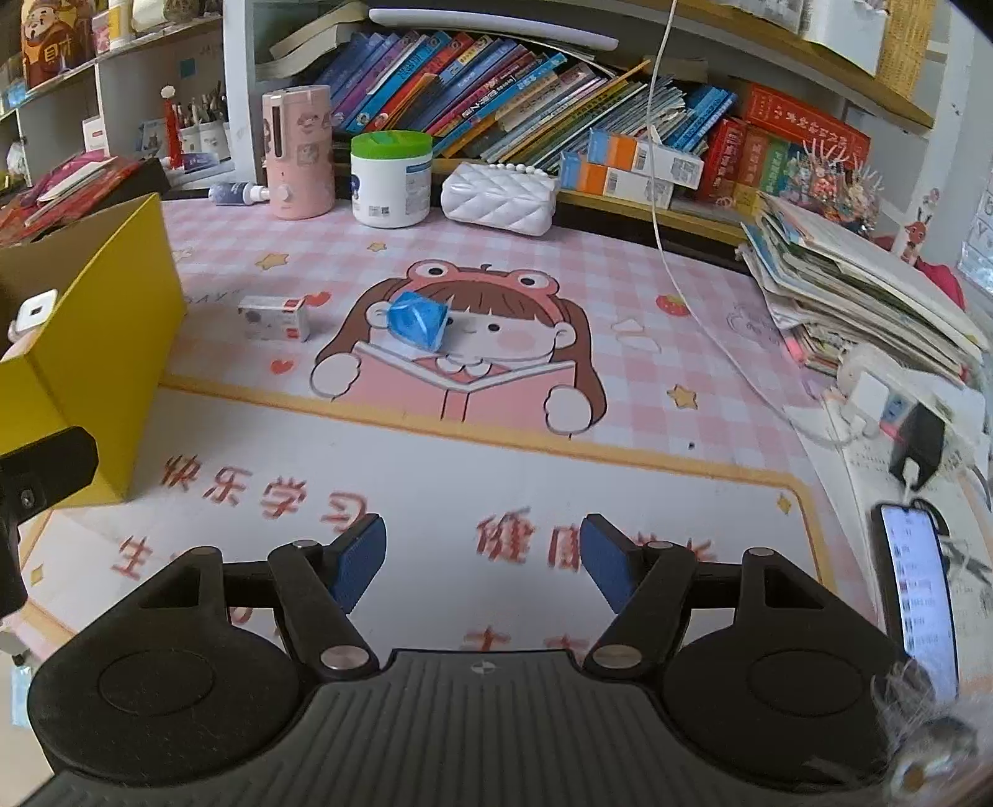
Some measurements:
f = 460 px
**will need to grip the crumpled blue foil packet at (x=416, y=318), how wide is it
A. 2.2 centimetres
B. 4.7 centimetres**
B. 4.7 centimetres

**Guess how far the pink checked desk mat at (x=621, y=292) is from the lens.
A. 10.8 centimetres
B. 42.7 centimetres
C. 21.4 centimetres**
B. 42.7 centimetres

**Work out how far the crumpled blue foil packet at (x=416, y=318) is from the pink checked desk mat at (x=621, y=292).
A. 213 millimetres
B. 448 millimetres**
A. 213 millimetres

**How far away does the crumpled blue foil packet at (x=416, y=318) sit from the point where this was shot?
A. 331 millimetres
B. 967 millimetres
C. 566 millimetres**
A. 331 millimetres

